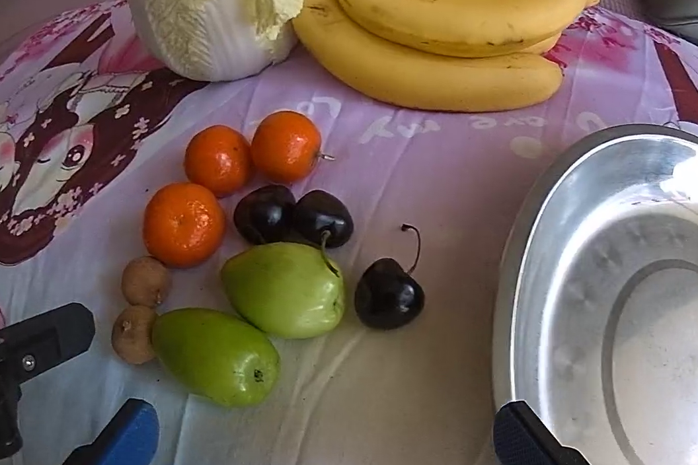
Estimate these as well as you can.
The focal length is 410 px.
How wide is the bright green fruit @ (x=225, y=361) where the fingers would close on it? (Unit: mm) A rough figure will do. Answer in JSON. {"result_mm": 34}
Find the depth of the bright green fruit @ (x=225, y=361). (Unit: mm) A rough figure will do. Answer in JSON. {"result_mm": 147}
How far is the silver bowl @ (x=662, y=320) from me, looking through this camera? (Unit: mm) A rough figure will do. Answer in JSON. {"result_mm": 143}
